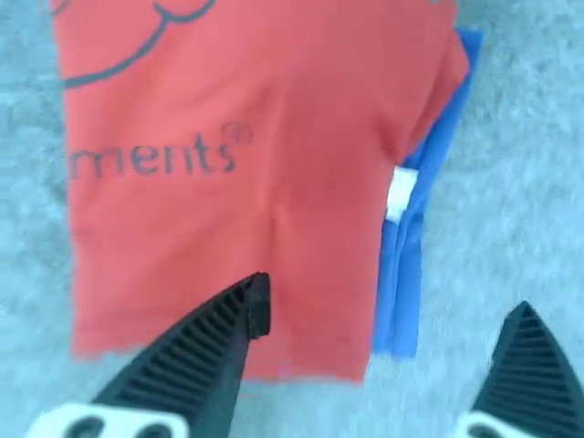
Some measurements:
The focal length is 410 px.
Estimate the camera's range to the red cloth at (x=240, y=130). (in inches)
6.5 inches
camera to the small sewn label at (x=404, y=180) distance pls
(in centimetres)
17.0 centimetres
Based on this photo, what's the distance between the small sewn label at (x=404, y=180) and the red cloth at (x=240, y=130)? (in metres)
0.070 metres
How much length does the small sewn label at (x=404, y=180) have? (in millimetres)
23 millimetres
